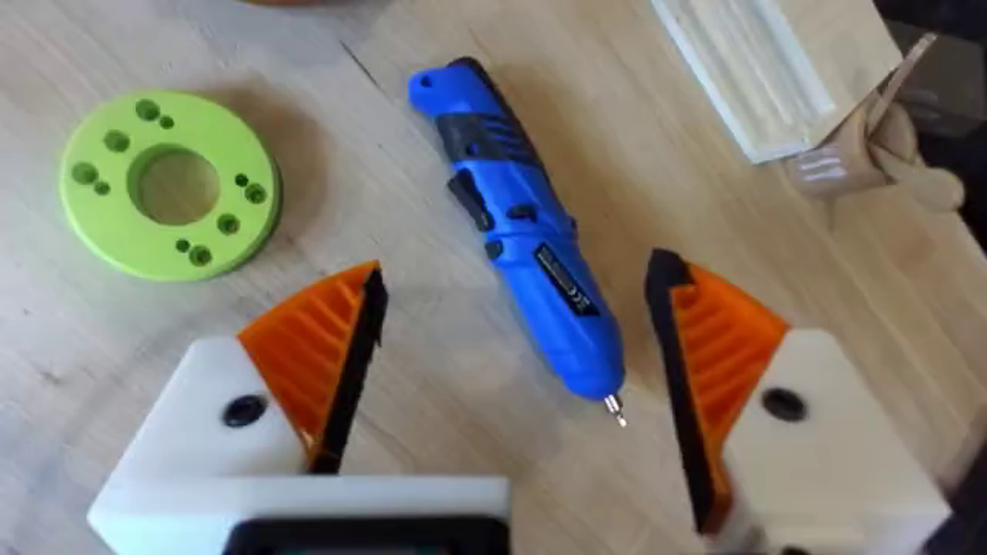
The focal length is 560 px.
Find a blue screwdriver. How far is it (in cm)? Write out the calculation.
Pixel: (518, 244)
Edges: (437, 69), (616, 394)
Size in pixels = √((616 - 437)² + (394 - 69)²) = 371 px
True size ≈ 20.3 cm
Depth = focal length × true size / size in pixels = 560 × 20.3 / 371 = 30.6 cm
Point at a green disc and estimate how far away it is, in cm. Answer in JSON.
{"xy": [171, 184], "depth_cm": 27.2}
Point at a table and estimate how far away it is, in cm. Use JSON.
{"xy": [355, 139], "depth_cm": 30.9}
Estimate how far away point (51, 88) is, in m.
0.26
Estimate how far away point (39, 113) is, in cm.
25.8
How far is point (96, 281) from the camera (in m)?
0.26
